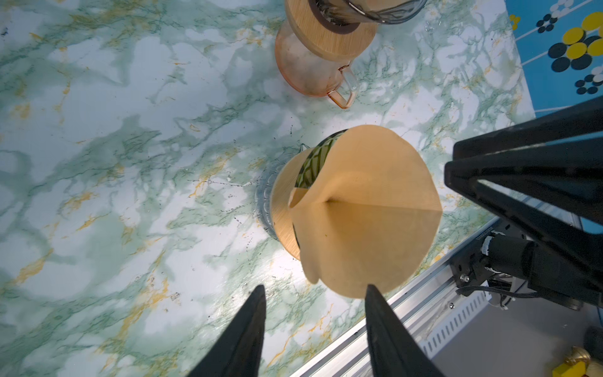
Q: What depth does the camera see the coffee filter @ column 368, row 212 at? In m, please. Answer in JSON.
A: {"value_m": 0.171}
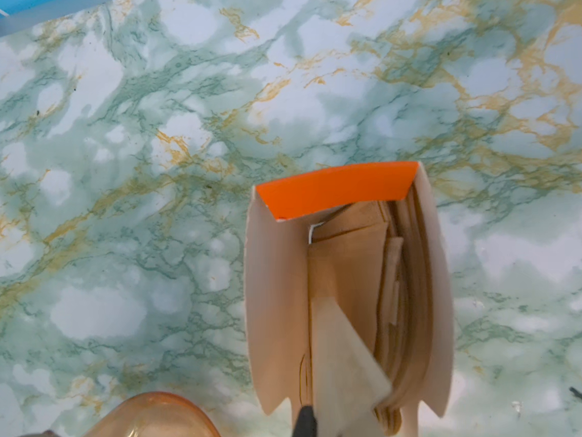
Q: What depth does the camera see the open filter box @ column 273, row 301 at? In m, please. Answer in JSON.
A: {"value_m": 0.120}
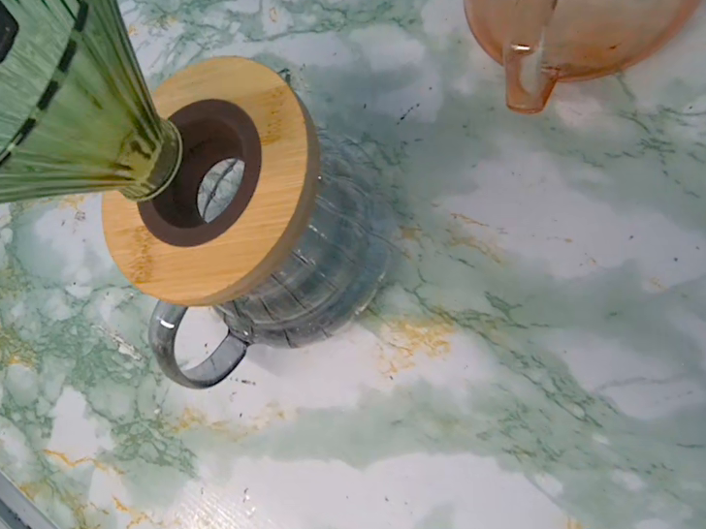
Q: What depth does the camera see the spot at column 546, row 276 at? In m, please. Answer in JSON.
A: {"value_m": 0.310}
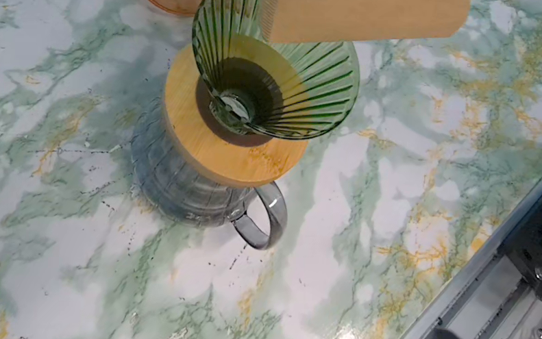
Q: What depth does the camera see the spot at column 539, row 44 at? In m, please. Answer in JSON.
A: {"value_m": 0.621}
